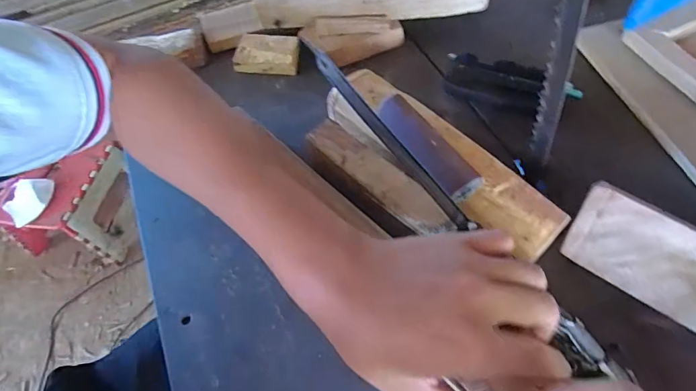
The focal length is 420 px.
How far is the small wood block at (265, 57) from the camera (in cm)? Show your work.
Endpoints: (234, 52), (299, 56)
Actual size ≈ 7.1 cm
Apparent size = √((299 - 234)² + (56 - 52)²) = 65 px
Depth = focal length · actual size / apparent size = 420 · 7.1 / 65 = 45.9 cm
